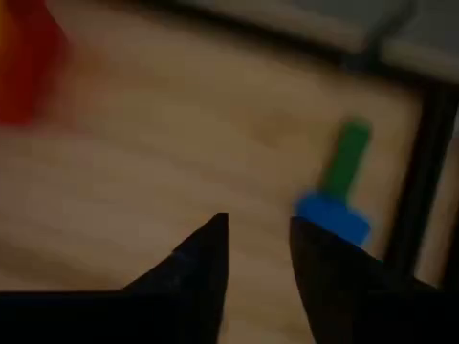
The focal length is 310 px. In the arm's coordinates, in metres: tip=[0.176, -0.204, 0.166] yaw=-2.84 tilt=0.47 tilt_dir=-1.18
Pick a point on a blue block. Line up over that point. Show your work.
Blue block: pixel (335, 217)
Going straight down, the gripper lands at: (253, 215)
Offset right in the image ≈ 0.067 m
Offset up in the image ≈ -0.001 m
Image right, in the arm's axes = (cos(yaw), sin(yaw)) = (cos(-2.84), sin(-2.84)) = (-0.955, -0.297)
Image up, in the arm's axes = (-sin(yaw), cos(yaw)) = (0.297, -0.955)
Move = offset right * image right + offset up * image up = 0.067 * (-0.955, -0.297) + (-0.001) * (0.297, -0.955) = (-0.064, -0.019) m
New position = tip + move = (0.176, -0.204) + (-0.064, -0.019) = (0.112, -0.223) m
Distance to move = sqrt((-0.064)^2 + (-0.019)^2) = 0.067 m
Lined up to begin with (within 0.02 m)? 0.067 >= 0.02, so no
